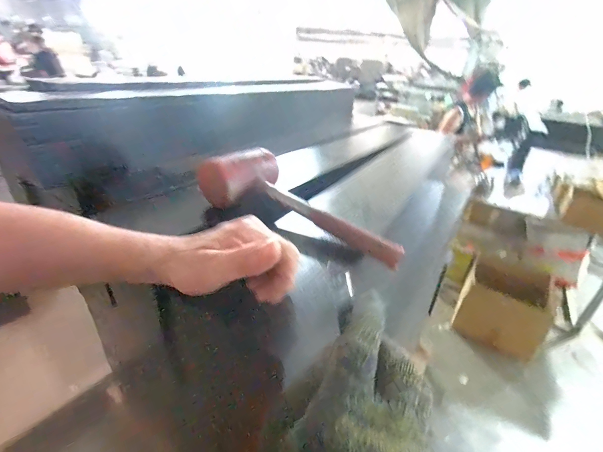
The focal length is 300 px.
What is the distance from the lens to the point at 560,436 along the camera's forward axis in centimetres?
179.9

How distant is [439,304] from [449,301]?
2.98 inches

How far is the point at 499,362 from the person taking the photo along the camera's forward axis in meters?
1.880

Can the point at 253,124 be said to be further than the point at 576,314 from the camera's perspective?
No

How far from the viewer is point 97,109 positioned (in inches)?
19.53

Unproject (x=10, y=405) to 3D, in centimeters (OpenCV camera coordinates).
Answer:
(-105.6, 64.8, 110.5)

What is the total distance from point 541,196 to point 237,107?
73.78 inches

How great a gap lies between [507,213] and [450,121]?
2.907 ft

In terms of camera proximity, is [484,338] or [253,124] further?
[484,338]

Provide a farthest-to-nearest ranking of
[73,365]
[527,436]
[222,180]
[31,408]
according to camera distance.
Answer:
[527,436], [73,365], [31,408], [222,180]

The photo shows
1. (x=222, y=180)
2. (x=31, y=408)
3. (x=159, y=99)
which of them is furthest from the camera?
(x=31, y=408)

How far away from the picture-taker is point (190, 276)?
0.227m

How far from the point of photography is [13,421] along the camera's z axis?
3.605 ft

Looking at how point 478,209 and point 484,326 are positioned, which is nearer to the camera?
point 484,326

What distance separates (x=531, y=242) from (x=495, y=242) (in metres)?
0.242

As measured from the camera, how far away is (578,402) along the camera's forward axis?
1.920m

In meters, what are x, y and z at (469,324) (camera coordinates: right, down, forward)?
(1.171, 0.685, 2.108)

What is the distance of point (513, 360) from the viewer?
6.033 feet

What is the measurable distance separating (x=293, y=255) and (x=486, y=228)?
270.0 centimetres

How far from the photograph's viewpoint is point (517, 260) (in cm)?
239.1

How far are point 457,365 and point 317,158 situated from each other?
1946 millimetres

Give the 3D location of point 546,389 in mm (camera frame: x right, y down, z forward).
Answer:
(1333, 887, 1649)

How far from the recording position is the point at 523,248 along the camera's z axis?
233.9 cm
